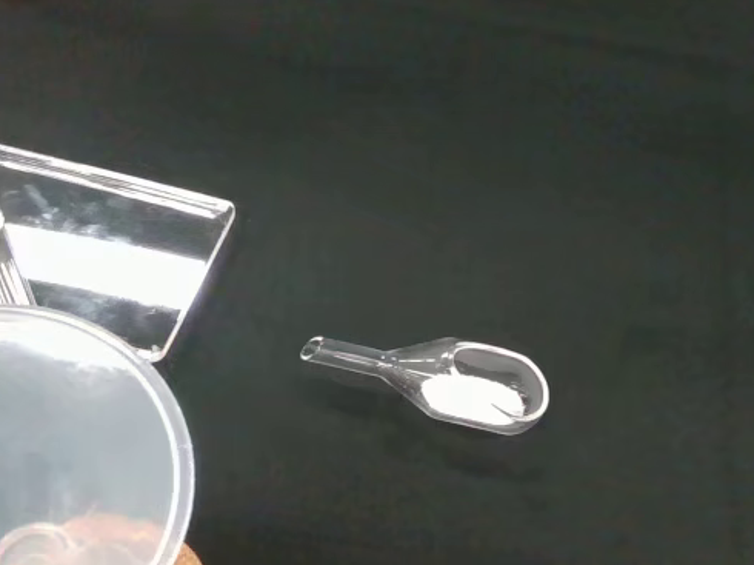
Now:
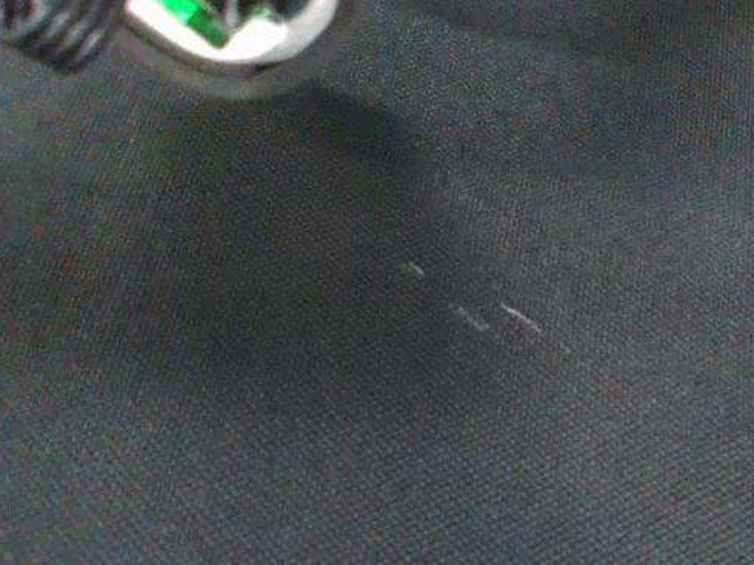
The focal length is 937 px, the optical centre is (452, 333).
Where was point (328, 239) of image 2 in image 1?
[438, 552]
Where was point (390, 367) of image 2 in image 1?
out of view
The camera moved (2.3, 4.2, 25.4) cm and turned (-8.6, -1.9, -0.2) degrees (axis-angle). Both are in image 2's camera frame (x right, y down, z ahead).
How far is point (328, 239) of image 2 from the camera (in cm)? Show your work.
Same point in image 1: (438, 552)
Lens distortion: small
Without the rotation = (438, 552) rotated by (8.6, 1.9, 0.2) degrees = (469, 408)
Parallax in y = 408 − 239 = 169 px
Pixels from centre = 408 − 333 = 75 px
Depth = (focal length × move down − pixels from centre × move ahead) / parallax = (937 × 4.2 − 75 × 25.4) / 169 = (3935.4 − 1905) / 169 = 2030.4 / 169 = 12.0 cm
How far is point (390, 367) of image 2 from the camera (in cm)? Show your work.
Same point in image 1: out of view, so can't triangulate
Estimated depth ≈ 11.3 cm
